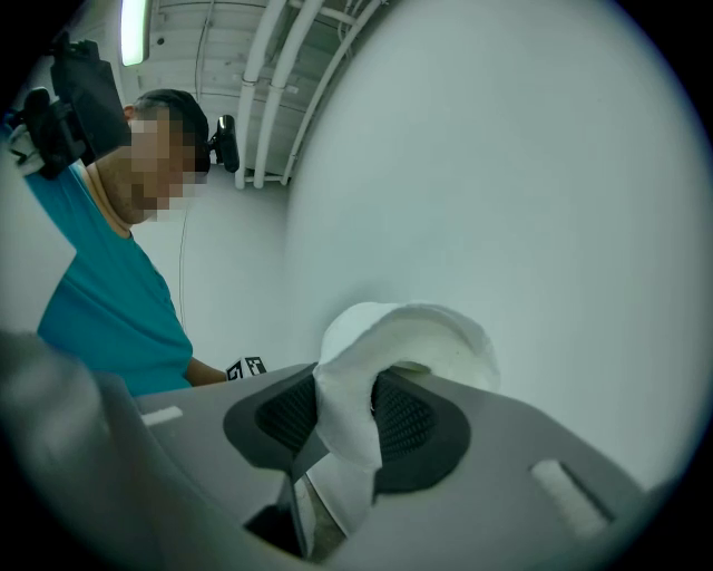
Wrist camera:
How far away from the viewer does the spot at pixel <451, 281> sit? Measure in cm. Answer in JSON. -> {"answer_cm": 19}
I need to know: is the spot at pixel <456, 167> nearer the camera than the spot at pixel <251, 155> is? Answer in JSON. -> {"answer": true}
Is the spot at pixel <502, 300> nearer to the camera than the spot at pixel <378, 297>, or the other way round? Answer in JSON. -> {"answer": "spot at pixel <502, 300>"}
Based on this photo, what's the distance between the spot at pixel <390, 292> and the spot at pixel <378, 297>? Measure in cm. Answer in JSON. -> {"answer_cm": 3}
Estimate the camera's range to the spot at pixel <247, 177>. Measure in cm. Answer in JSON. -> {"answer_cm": 119}
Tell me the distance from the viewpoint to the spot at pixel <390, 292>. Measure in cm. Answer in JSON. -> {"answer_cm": 28}
